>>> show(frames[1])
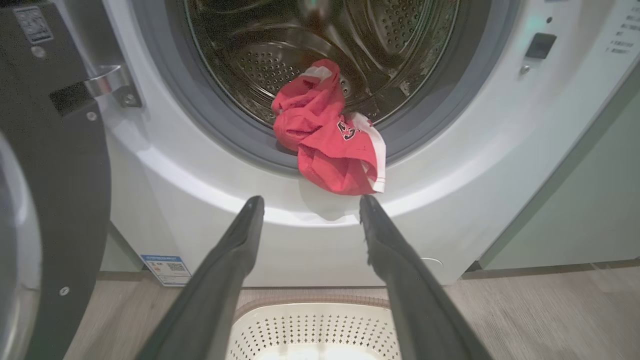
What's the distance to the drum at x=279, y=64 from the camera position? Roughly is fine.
549 mm

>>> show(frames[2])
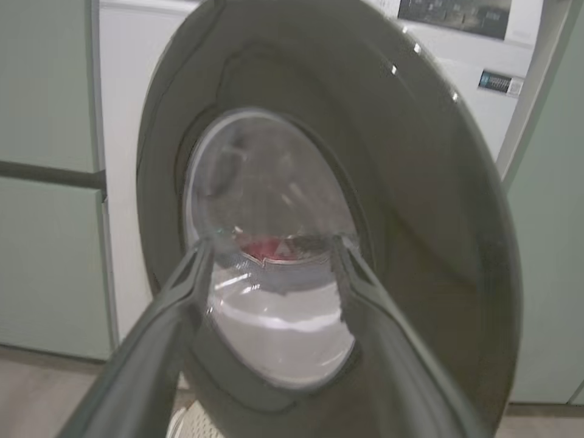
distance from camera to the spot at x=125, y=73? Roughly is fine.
393 mm

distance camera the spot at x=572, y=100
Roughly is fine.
443 mm

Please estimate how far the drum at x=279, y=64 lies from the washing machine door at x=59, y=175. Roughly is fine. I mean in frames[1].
455 mm

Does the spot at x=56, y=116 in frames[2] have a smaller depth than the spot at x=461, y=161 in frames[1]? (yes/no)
no

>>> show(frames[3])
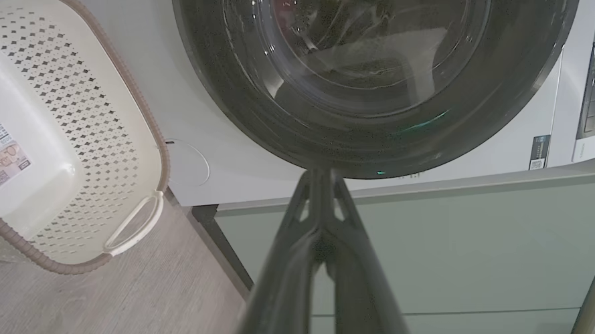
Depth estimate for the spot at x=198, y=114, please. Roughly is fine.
563 mm

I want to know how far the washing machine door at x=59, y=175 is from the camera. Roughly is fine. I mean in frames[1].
182 mm

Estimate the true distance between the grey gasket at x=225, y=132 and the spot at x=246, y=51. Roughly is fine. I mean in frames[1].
328 mm

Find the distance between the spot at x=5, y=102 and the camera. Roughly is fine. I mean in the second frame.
402 mm

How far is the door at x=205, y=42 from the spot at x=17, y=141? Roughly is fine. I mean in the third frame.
283 mm

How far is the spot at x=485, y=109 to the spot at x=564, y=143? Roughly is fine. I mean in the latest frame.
167 mm

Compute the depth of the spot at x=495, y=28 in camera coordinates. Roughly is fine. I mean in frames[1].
211 mm

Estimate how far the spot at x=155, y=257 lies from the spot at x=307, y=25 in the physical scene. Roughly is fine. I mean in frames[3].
536 mm

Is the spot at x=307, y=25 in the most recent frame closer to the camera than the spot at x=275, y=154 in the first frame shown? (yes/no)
no

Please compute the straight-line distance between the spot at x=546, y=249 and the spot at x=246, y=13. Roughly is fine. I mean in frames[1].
737 mm

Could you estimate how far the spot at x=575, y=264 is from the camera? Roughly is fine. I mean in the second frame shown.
553 mm

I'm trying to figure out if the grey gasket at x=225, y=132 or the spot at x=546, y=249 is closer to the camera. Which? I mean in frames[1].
the grey gasket at x=225, y=132

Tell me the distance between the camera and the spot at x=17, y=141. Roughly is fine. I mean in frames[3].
461 mm

